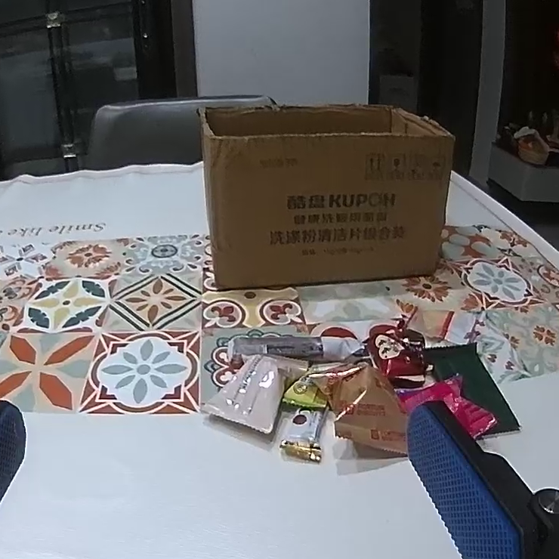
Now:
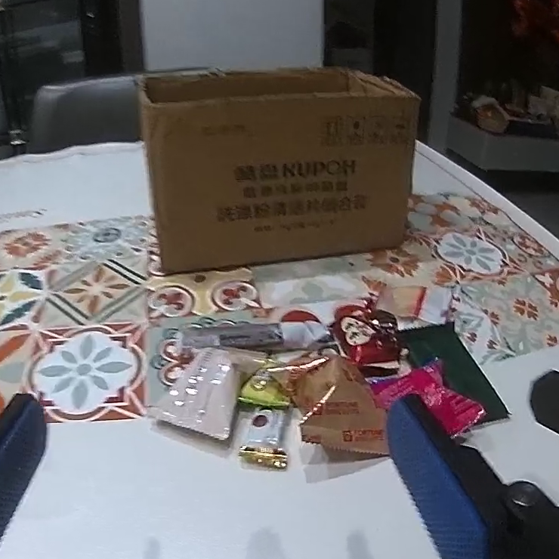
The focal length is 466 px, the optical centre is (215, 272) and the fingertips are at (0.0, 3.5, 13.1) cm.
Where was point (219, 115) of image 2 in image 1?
[275, 149]
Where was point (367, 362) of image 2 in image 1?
[396, 374]
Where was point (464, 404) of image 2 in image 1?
[477, 413]
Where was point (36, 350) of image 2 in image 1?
[100, 351]
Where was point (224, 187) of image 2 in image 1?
[277, 214]
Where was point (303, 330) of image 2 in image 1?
[341, 344]
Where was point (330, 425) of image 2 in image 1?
[360, 424]
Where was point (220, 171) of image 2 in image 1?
[274, 200]
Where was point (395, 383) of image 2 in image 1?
[419, 393]
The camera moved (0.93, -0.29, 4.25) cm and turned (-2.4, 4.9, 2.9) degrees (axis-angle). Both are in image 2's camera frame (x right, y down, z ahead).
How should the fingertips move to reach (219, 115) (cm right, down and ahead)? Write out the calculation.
In image 1: (275, 149)
Lens distortion: too large to triangulate
Depth by eye ~ 33.3 cm
Right of the camera ~ 0.3 cm
Down from the camera ~ -11.6 cm
From the fingertips = (right, down, depth) - fingertips = (0.3, -11.6, 33.3) - (0.0, 3.5, 13.1) = (0.3, -15.1, 20.2) cm
If I closed now, would that point be between the fingertips? no
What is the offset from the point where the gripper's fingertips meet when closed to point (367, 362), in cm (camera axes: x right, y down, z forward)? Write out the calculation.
In image 1: (396, 374)
Lens distortion: too large to triangulate
Depth by eye ~ 29.3 cm
Right of the camera ~ 10.1 cm
Down from the camera ~ 6.0 cm
From the fingertips = (right, down, depth) - fingertips = (10.1, 6.0, 29.3) - (0.0, 3.5, 13.1) = (10.1, 2.5, 16.2) cm
If I closed now, would that point be between the fingertips? no
